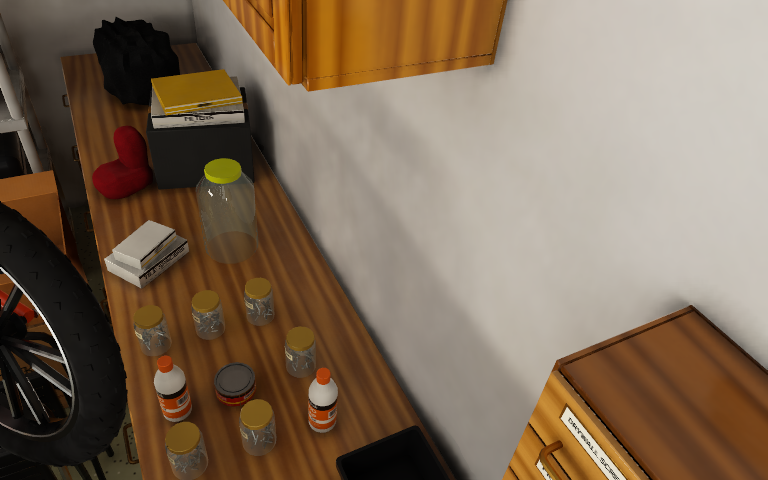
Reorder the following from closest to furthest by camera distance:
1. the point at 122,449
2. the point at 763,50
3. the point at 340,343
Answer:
the point at 763,50
the point at 340,343
the point at 122,449

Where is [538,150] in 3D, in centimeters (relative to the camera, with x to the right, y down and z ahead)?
(22.2, -12.9, 82.6)

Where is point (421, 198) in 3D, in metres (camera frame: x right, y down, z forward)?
(0.077, -0.086, 1.186)

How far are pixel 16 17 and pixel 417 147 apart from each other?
2426 millimetres

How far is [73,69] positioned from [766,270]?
115.36 inches

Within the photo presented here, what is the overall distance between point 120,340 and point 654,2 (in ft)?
4.85

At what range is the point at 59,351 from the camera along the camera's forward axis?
900 mm

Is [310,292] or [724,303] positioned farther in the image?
[310,292]

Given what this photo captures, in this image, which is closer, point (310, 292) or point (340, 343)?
point (340, 343)

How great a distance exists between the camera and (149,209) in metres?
1.98

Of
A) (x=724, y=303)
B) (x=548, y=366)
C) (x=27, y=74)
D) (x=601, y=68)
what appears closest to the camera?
(x=724, y=303)

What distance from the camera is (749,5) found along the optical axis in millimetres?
521

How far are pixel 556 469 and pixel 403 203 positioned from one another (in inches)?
29.60

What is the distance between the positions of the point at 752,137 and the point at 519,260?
427 millimetres

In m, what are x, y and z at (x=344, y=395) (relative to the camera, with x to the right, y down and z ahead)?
(-0.102, 0.403, 1.489)

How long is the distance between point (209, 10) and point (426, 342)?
6.558ft

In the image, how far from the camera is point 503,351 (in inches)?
41.04

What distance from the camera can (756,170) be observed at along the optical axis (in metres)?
0.55

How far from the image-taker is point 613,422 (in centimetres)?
52.7

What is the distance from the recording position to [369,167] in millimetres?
1390

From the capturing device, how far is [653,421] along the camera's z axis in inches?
20.93

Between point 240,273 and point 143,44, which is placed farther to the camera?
point 143,44

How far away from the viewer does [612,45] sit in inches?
26.25
